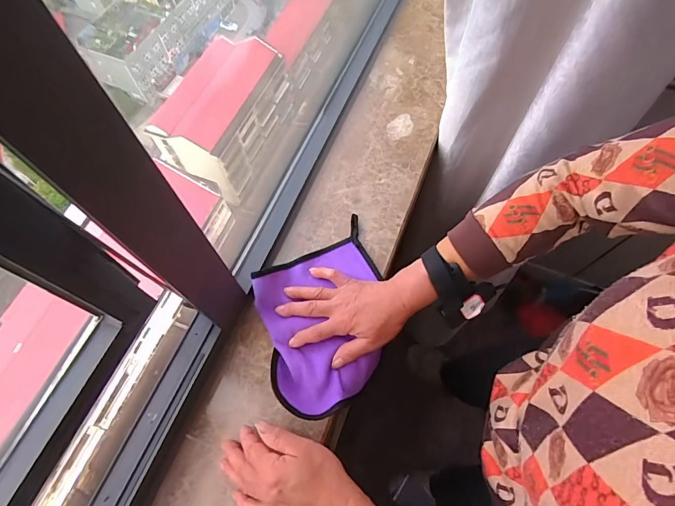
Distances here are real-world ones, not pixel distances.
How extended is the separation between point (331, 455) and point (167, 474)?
0.20 metres

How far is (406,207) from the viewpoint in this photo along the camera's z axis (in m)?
0.59

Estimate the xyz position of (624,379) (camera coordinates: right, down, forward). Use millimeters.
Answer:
(169, 74, 229)

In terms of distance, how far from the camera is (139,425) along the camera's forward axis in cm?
45.4

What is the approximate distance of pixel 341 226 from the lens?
1.918ft

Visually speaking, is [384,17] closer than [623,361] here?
No

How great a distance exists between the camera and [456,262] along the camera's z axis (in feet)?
1.44

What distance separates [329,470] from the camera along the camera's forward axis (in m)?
0.39

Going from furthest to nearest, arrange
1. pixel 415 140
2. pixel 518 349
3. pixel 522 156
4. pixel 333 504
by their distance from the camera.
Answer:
pixel 518 349, pixel 415 140, pixel 522 156, pixel 333 504

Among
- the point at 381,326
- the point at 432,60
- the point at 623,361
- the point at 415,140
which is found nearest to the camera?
the point at 623,361

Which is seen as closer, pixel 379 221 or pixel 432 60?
pixel 379 221

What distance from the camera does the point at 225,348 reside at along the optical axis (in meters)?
0.51

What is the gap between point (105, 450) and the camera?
48.4 centimetres

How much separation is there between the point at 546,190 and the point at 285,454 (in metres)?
0.38

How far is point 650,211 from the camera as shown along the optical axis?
1.039ft

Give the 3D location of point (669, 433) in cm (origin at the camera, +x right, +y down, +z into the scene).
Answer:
(16.8, 9.1, 19.7)

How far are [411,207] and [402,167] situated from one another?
74mm

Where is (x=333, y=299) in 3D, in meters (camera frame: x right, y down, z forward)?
(-0.006, 0.060, 0.499)

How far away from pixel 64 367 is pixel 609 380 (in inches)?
20.44

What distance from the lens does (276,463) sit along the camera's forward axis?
391 millimetres

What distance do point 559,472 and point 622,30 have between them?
1.310ft

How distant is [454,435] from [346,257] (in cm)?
99.2

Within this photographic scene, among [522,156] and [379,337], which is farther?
[522,156]
